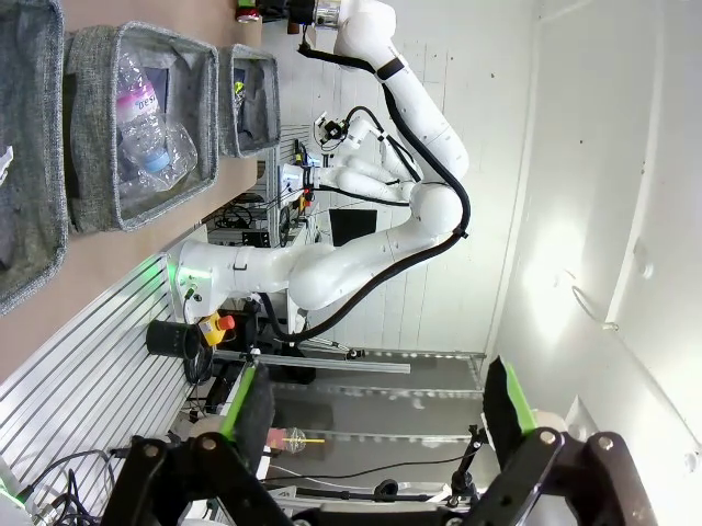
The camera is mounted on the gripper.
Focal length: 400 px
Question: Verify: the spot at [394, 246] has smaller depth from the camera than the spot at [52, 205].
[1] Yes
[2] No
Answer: [2] No

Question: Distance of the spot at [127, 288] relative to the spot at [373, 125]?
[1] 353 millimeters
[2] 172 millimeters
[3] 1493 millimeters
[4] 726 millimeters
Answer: [3] 1493 millimeters

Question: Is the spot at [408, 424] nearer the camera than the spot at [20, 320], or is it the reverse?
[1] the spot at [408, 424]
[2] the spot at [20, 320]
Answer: [2] the spot at [20, 320]

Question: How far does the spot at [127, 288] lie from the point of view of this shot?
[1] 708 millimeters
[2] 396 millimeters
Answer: [1] 708 millimeters

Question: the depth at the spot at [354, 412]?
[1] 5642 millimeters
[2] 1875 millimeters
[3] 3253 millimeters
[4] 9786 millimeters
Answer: [3] 3253 millimeters

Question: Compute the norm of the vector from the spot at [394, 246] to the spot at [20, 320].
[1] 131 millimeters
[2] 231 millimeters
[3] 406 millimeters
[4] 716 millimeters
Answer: [4] 716 millimeters

